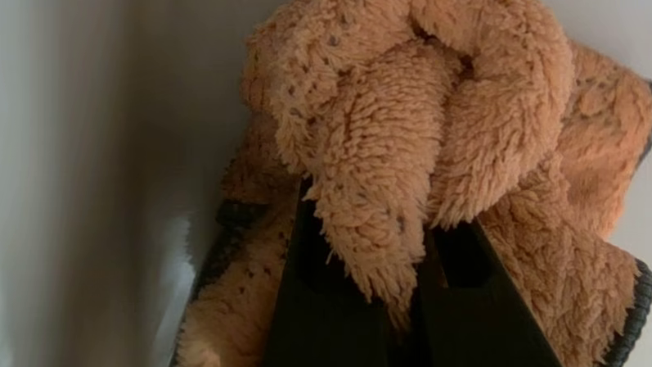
What's the camera's distance to the surface at (446, 332)? In cm, please. about 7.5 cm
Camera distance of the surface at (226, 110)? In cm, please. about 14.0 cm
Measure the straight-line distance from the surface at (226, 110) to the surface at (444, 351). In cm, please. about 9.0 cm
I'd like to know which is nearer the camera: the surface at (444, 351) or the surface at (227, 138). the surface at (444, 351)
Distance of the surface at (323, 328) from the lens? In cm, please. about 7.6 cm
